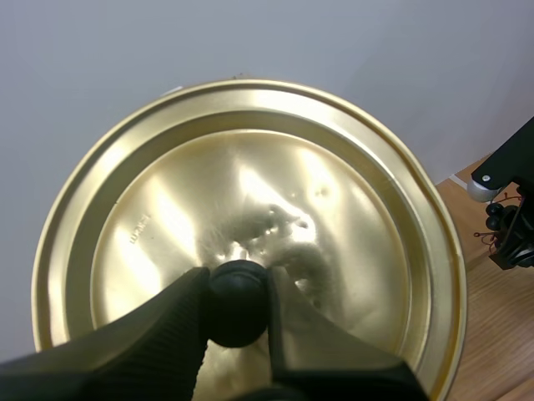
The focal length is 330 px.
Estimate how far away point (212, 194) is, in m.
0.144
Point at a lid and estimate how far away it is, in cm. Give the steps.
Position in the image: (271, 173)
Endpoints: (55, 202), (460, 253)
Apparent span = √((460 - 55)² + (253 - 202)²) = 408 px
Real span ≈ 16.7 cm
Distance = focal length × real span / apparent span = 330 × 16.7 / 408 = 13.5 cm
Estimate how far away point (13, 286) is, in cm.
35.8
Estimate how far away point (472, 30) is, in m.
0.426
